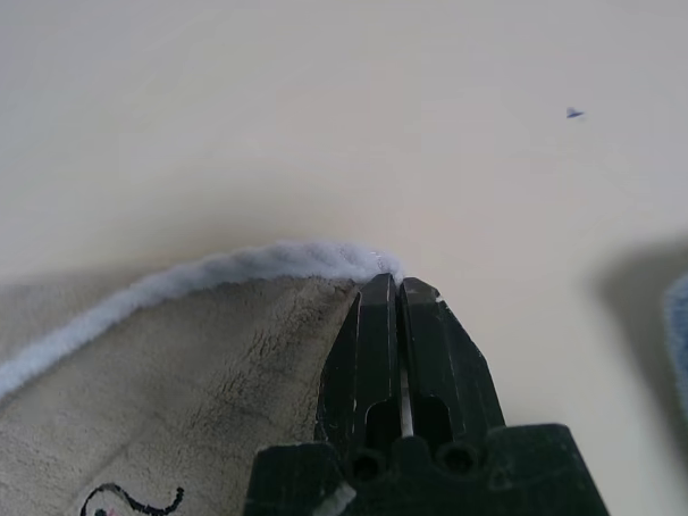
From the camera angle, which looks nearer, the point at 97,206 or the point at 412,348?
the point at 412,348

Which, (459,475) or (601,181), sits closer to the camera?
(459,475)

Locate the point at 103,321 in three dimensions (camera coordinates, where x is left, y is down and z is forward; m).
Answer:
(0.073, 0.019, 0.135)

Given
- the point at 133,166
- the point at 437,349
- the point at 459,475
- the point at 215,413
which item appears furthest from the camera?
the point at 133,166

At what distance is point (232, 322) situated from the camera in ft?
0.441

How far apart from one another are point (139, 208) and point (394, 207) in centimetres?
9.6

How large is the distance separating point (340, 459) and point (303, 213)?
111mm

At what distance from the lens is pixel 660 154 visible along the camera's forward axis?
0.168 m

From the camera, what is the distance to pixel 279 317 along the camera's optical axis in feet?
0.438

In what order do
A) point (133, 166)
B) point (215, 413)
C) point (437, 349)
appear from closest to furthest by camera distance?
point (437, 349)
point (215, 413)
point (133, 166)

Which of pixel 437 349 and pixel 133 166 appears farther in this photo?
pixel 133 166

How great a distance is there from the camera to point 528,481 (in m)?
0.060

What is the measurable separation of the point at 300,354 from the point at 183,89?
13.2cm

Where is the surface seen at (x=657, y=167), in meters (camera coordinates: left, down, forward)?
(-0.117, -0.034, 0.166)

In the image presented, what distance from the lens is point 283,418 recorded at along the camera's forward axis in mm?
124

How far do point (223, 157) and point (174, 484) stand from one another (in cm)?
11.6

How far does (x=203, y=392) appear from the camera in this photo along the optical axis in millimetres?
127

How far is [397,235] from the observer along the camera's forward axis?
6.28 inches

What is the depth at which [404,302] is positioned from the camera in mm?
109

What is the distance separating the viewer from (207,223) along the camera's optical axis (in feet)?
0.541

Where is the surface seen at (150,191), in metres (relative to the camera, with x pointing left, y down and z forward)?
(0.075, -0.026, 0.172)

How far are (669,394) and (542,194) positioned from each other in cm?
7.6

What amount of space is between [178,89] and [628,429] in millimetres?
208
